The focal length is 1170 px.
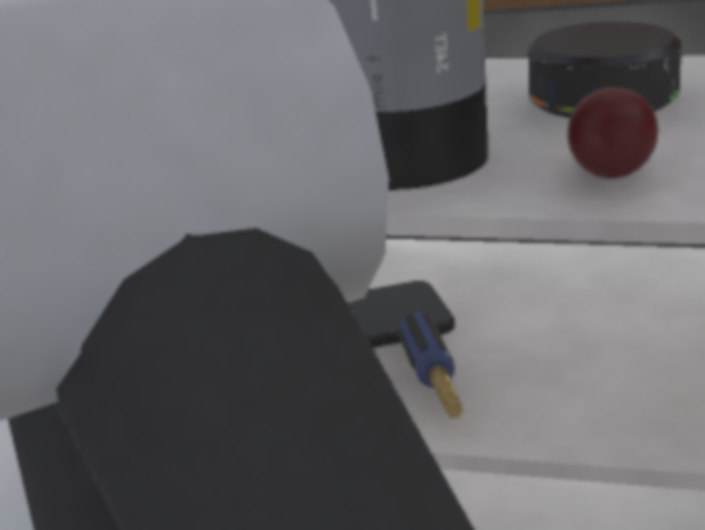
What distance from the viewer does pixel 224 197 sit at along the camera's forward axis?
22.6 centimetres

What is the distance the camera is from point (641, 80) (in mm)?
634

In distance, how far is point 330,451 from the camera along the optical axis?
0.217 meters

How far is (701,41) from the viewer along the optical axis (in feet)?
3.501

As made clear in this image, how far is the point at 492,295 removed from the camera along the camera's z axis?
758 mm

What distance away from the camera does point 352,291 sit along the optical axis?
0.860ft

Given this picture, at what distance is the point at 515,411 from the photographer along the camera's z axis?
2.065 ft
